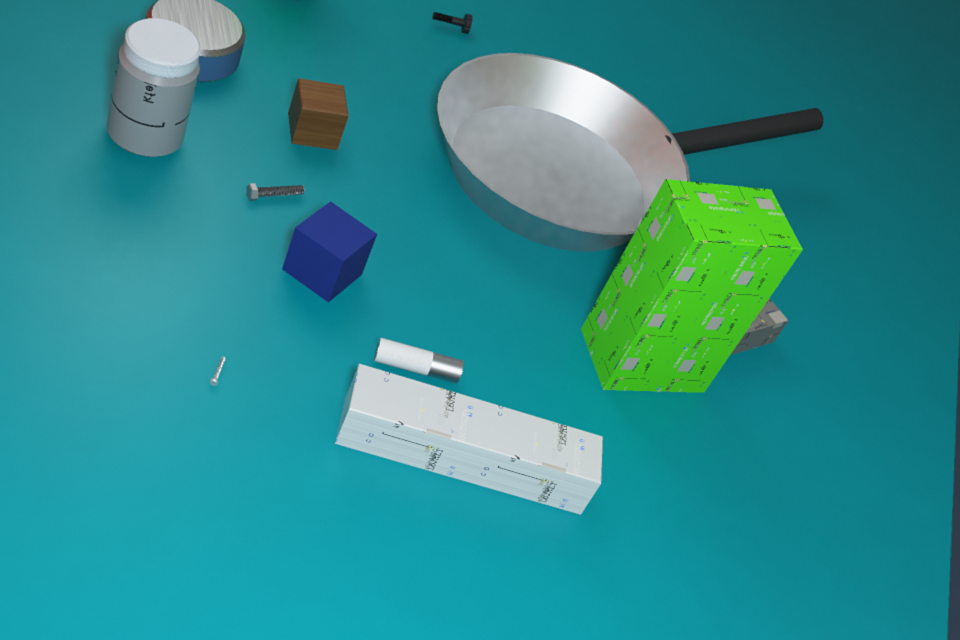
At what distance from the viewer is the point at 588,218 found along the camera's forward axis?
119.9 centimetres

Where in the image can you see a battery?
(418,360)

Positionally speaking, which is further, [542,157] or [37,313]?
[542,157]

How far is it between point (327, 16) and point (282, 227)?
30.6cm

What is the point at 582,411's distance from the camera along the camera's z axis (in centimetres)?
104.0

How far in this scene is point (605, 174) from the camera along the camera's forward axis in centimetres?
125.3

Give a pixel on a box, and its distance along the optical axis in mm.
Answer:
[688,286], 987 mm

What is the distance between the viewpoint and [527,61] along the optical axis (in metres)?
1.271

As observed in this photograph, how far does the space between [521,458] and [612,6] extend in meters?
0.707

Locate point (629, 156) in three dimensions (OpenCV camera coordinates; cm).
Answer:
(14.2, -15.5, 127.7)

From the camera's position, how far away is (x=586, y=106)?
1291mm

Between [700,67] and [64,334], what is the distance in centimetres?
78.9

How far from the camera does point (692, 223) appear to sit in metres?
0.961

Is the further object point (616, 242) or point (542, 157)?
point (542, 157)

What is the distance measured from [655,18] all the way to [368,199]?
516 mm

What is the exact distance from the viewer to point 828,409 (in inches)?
44.73

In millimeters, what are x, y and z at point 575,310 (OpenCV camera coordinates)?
(79, -8, 1117)

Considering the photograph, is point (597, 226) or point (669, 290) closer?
point (669, 290)

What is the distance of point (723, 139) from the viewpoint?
1.274m
